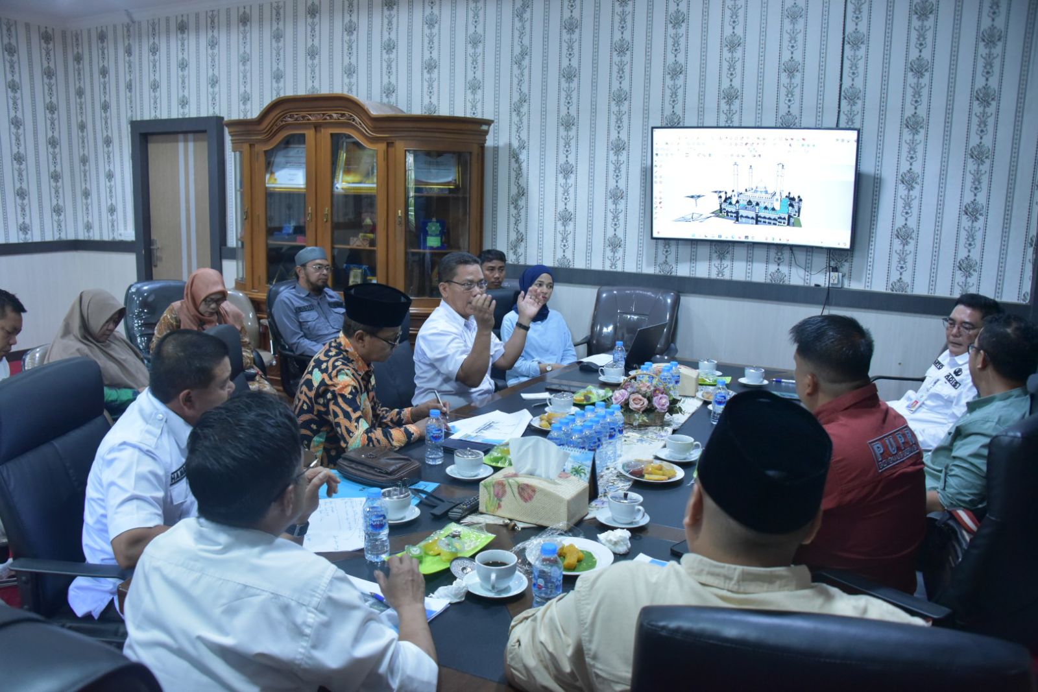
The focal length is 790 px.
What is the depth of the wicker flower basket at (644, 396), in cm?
278.5
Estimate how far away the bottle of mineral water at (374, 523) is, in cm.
171.1
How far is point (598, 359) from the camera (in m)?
3.79
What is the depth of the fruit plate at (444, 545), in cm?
175.5
